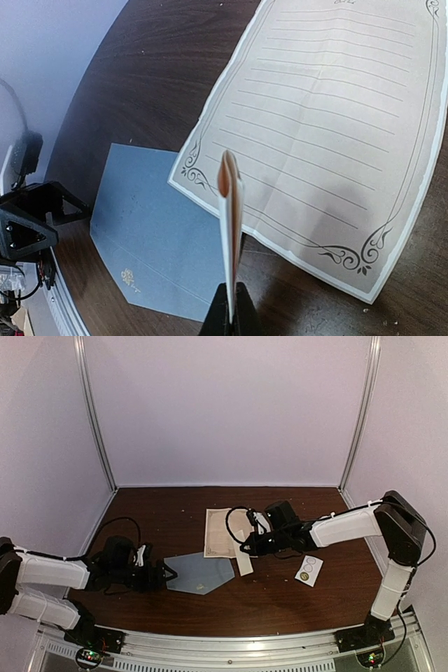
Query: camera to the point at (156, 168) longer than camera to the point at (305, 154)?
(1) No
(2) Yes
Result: (2)
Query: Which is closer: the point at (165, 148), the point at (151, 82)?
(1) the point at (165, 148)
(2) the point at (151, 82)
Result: (1)
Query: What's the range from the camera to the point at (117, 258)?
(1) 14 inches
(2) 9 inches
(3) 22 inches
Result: (2)
